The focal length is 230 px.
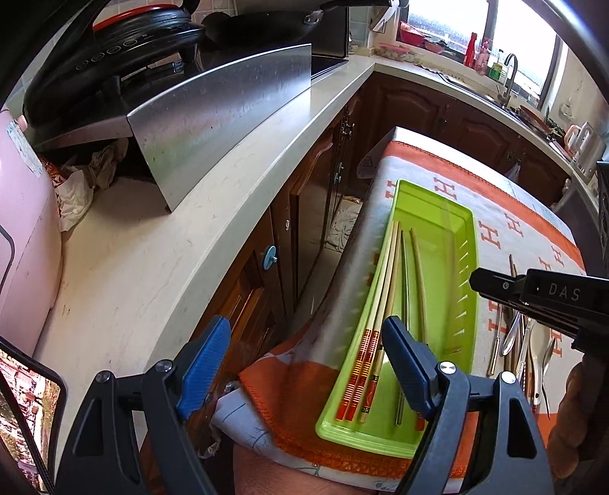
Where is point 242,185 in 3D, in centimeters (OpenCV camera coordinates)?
(-5.0, -6.0, 18.3)

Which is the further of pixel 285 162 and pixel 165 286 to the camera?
pixel 285 162

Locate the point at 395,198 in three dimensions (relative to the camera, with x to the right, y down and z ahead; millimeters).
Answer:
(108, -70, 253)

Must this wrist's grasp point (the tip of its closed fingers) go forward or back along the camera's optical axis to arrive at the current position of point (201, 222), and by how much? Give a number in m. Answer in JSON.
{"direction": "forward", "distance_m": 0.031}

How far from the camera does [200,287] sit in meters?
0.15

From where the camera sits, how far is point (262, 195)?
0.656 ft

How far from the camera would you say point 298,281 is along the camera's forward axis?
2.170ft

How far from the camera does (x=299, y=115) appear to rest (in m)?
0.27

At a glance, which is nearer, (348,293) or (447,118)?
(348,293)

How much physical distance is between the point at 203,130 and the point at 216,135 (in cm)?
2.1

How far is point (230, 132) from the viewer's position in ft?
0.66

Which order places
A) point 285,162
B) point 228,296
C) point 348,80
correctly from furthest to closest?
point 348,80, point 228,296, point 285,162

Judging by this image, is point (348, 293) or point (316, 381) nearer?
point (316, 381)

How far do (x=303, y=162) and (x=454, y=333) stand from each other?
1.069ft

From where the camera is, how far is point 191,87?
127mm

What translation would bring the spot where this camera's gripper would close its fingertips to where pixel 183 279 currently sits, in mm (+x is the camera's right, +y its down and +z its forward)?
(-76, -21, 5)

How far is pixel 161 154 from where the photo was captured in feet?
0.43

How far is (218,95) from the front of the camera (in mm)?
159

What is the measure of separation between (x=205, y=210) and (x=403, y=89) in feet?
3.07

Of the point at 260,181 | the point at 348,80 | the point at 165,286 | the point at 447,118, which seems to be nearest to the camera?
the point at 165,286

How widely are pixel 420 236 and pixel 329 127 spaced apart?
30.0 cm

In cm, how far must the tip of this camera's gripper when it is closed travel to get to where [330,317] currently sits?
10.6

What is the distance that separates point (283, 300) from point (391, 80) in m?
0.89

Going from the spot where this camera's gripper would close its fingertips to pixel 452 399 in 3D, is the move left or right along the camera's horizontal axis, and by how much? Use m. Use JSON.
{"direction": "right", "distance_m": 0.048}

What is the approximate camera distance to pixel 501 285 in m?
0.12

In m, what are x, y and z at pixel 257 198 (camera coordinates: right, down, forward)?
(-0.038, -0.051, 0.193)

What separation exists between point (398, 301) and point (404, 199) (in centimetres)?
14.6
